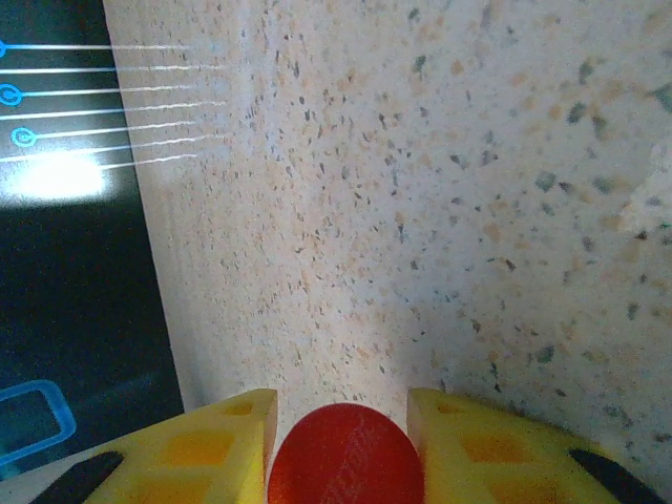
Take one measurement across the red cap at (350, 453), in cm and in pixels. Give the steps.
Actual size: about 2.8 cm
Edge pixels: (277, 453), (417, 453)
Apparent size = 417 - 277 = 140 px
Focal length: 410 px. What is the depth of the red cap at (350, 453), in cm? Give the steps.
Depth = focal length * actual size / apparent size = 410 * 2.8 / 140 = 8.2 cm
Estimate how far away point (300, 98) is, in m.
0.112
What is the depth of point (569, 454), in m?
0.062
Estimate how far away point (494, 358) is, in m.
0.077
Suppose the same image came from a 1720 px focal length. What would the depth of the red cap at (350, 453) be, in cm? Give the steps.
Depth = focal length * actual size / apparent size = 1720 * 2.8 / 140 = 34.4 cm
